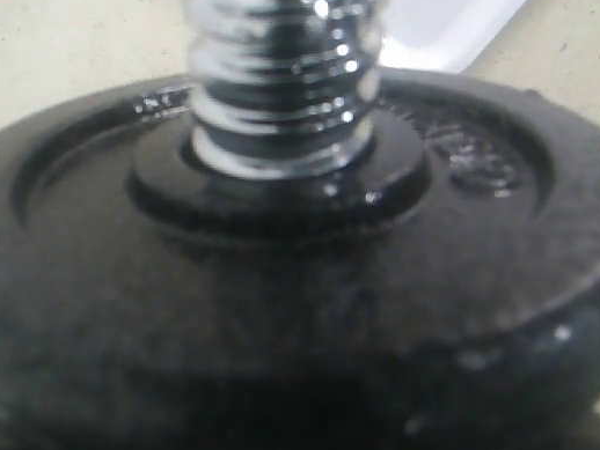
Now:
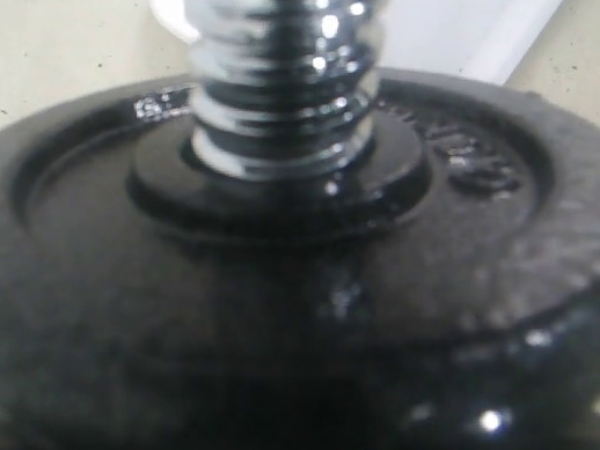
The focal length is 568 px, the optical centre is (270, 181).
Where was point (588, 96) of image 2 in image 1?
out of view
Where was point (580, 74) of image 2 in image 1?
out of view
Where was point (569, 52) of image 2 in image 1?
out of view
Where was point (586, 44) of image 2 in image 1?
out of view
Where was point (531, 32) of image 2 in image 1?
out of view
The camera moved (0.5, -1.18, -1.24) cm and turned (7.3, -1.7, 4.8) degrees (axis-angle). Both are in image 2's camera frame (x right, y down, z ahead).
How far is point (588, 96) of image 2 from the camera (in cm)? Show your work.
Match in image 1: out of view, so can't triangulate
Depth by eye ≈ 28.0 cm
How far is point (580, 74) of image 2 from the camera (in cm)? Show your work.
Match in image 1: out of view, so can't triangulate
Depth by eye ≈ 28.2 cm
